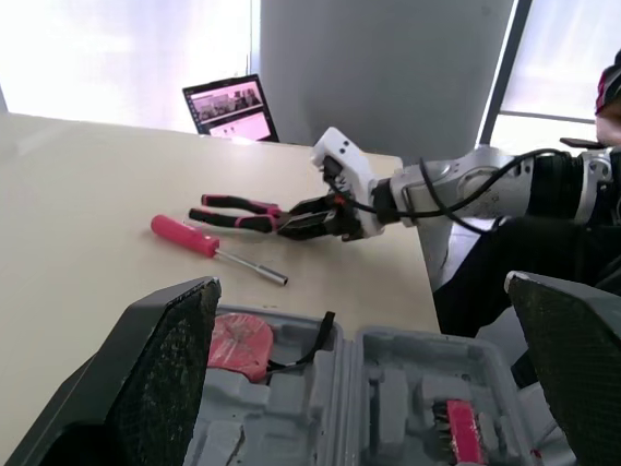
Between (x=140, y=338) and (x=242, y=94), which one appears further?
(x=242, y=94)

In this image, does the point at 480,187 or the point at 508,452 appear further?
the point at 480,187

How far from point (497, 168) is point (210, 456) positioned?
30.6cm

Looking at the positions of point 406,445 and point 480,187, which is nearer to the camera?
point 406,445

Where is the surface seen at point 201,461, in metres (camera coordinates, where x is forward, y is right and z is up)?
(0.235, -0.060, -0.126)

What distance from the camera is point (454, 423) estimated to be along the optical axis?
26.8cm

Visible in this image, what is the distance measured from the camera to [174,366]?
7.5 cm

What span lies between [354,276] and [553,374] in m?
0.335

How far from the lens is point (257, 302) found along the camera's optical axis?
1.229ft

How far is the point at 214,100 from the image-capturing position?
1022mm

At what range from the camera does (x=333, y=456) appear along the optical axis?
0.238 meters

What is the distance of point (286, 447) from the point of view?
25.0 cm

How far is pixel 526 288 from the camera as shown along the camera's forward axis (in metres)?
0.097

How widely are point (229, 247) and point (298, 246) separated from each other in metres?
0.071

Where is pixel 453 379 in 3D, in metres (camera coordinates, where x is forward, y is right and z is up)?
(0.301, 0.102, -0.104)

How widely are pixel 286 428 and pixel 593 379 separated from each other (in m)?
0.221

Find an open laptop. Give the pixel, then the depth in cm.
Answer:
(227, 109), 104.7 cm

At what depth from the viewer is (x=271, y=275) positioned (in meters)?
0.404
